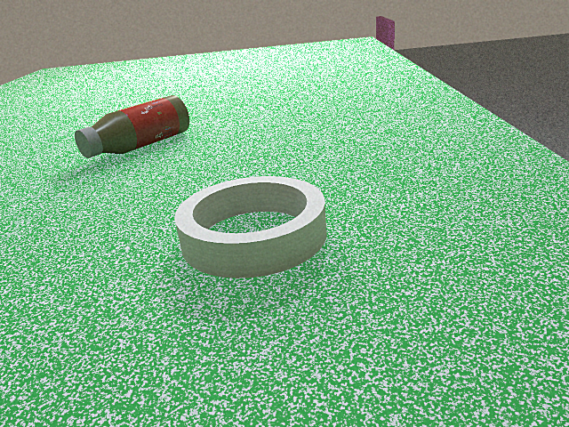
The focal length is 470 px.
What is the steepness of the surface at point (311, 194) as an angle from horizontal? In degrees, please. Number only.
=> 1
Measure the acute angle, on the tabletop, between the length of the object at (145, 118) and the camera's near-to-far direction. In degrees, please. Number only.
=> 43
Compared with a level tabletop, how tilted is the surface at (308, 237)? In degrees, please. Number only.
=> 90
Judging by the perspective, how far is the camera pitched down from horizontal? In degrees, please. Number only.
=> 27
